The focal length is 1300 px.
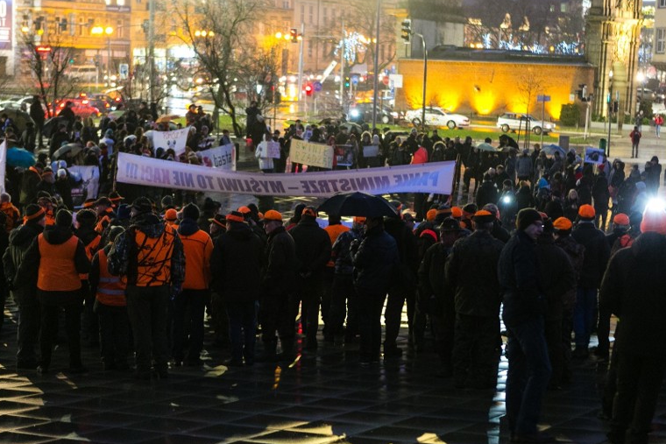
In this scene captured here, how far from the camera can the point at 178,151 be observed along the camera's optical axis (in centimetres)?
2880

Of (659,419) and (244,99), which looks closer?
(659,419)

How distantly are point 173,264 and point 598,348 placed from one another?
467 centimetres

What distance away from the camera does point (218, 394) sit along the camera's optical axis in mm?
11604

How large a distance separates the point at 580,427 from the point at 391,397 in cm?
188

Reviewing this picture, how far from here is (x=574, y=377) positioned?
12.6 metres

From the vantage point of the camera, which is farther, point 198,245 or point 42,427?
point 198,245

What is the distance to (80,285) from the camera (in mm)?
12456

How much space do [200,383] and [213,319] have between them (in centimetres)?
246

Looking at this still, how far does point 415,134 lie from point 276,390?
24.7 metres

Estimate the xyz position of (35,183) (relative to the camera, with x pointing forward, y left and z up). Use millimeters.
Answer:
(21024, 4812, 624)

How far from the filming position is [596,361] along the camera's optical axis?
44.5 feet

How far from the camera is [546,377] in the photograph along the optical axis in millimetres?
9767

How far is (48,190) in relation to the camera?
20.4 m

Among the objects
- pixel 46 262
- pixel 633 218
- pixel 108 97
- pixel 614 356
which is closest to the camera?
pixel 614 356

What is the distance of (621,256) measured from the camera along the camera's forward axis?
9.37 m

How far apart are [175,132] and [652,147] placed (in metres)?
38.2

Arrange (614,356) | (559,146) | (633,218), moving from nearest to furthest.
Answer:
1. (614,356)
2. (633,218)
3. (559,146)

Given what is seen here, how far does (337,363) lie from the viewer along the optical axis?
1319cm

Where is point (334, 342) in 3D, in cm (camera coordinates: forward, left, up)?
(1446, -1, -134)

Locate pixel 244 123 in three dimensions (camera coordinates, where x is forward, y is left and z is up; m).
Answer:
(52.22, 3.57, 3.94)

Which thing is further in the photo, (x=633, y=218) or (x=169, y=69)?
(x=169, y=69)

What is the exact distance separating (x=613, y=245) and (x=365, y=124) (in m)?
36.2
